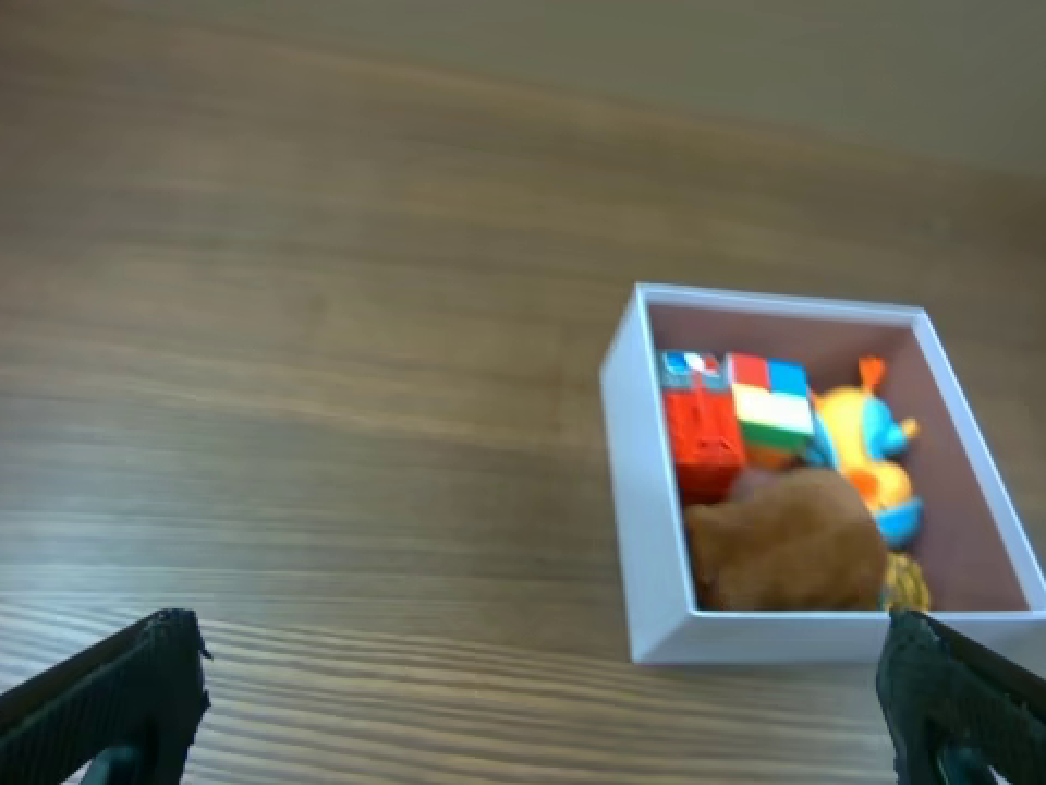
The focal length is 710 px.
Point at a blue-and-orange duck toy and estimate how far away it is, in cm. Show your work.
Pixel: (861, 435)
Edges: (832, 389), (912, 539)
Apparent size = √((912 - 832)² + (539 - 389)²) = 170 px
Actual size ≈ 10.2 cm
Distance = focal length × actual size / apparent size = 710 × 10.2 / 170 = 42.6 cm
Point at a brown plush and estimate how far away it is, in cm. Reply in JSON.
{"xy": [789, 554], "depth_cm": 35.0}
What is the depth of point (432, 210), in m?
0.537
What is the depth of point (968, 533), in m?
0.395
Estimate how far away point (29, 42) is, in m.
0.559
